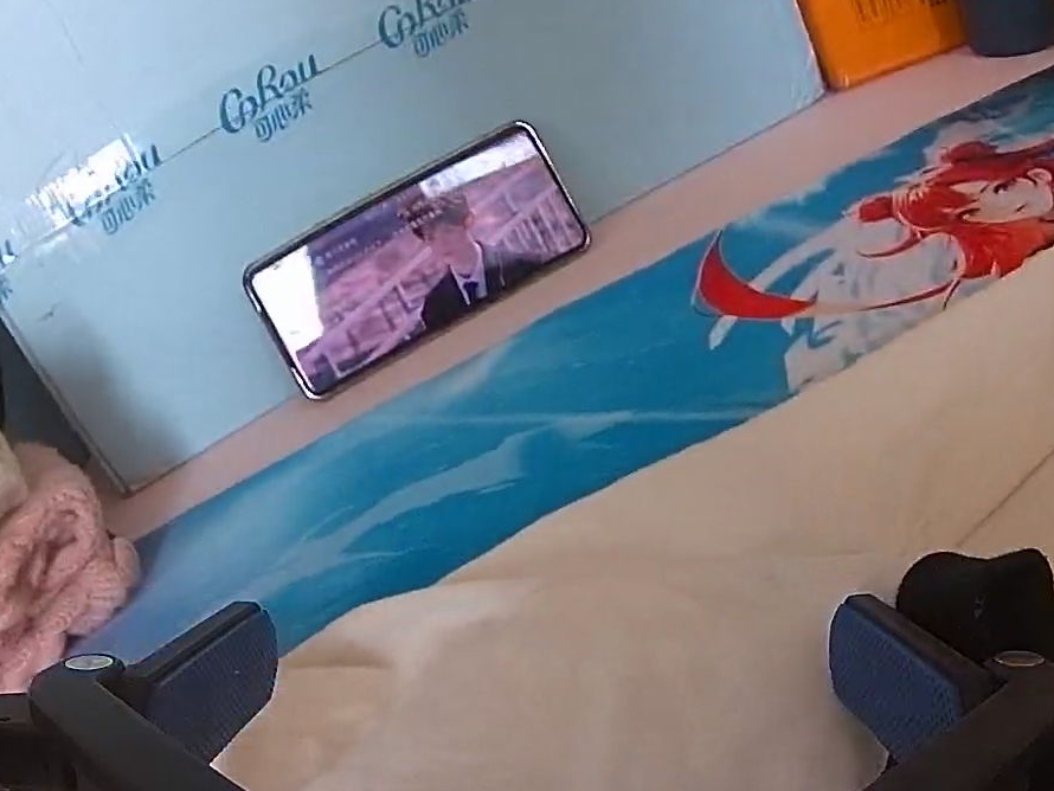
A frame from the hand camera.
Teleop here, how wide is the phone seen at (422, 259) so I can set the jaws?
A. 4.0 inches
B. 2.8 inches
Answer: B
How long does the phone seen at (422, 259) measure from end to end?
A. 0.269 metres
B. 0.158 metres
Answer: B
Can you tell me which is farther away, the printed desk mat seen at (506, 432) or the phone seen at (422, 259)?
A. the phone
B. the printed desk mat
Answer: A
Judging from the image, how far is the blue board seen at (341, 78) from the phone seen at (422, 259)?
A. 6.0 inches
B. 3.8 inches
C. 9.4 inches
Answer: B
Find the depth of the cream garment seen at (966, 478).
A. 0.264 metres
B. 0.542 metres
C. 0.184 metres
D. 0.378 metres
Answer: C
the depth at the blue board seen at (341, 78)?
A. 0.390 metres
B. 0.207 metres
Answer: A
